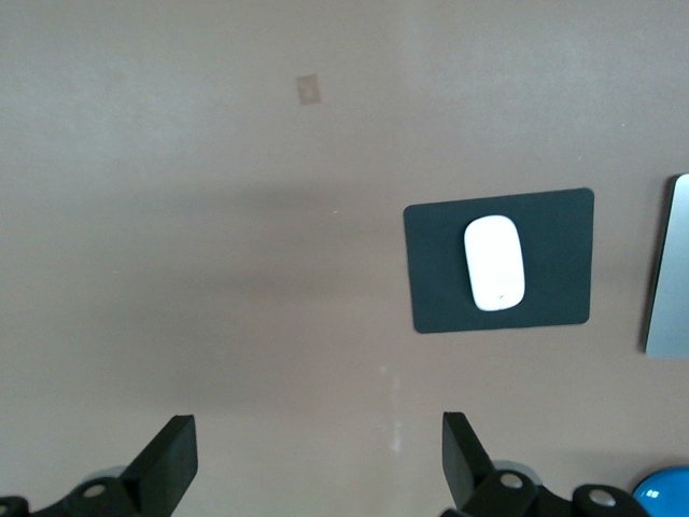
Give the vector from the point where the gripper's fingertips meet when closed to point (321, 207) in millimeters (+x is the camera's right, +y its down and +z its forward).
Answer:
(-21, -128, 328)

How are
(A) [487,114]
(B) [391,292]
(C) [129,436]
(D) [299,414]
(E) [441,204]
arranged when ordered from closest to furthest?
1. (A) [487,114]
2. (E) [441,204]
3. (B) [391,292]
4. (D) [299,414]
5. (C) [129,436]

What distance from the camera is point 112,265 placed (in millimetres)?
551

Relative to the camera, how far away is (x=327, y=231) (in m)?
0.500

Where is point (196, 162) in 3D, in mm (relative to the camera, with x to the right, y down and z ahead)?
(-179, -120, 493)

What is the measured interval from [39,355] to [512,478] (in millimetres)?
717

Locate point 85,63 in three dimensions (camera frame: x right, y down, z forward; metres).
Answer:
(-0.299, -0.228, 0.472)

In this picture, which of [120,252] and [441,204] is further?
[120,252]

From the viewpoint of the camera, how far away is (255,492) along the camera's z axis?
2.116 ft

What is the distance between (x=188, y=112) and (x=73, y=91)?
5.60 inches

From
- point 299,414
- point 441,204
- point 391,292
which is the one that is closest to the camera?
point 441,204

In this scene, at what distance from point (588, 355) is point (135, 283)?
1.933ft

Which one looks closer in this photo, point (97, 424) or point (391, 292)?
point (391, 292)

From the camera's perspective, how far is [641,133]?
42.7 centimetres

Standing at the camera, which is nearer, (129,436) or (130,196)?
(130,196)

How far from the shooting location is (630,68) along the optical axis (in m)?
0.410

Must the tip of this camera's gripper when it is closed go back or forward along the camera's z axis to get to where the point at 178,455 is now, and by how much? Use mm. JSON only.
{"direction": "back", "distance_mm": 30}

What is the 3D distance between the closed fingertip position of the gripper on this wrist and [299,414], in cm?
45.3

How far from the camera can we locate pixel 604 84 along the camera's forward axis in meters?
0.417

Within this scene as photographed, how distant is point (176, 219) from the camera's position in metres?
0.519

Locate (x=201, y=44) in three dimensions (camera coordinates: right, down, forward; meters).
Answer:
(-0.159, -0.238, 0.451)

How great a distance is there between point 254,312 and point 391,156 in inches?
10.38

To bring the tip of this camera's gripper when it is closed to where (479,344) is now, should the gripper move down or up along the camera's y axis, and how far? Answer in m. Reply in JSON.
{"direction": "down", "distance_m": 0.039}

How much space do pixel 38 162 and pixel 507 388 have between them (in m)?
0.660

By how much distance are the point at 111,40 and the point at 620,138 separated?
1.841 feet

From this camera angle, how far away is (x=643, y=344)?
0.498 metres

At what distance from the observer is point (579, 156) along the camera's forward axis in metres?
0.441
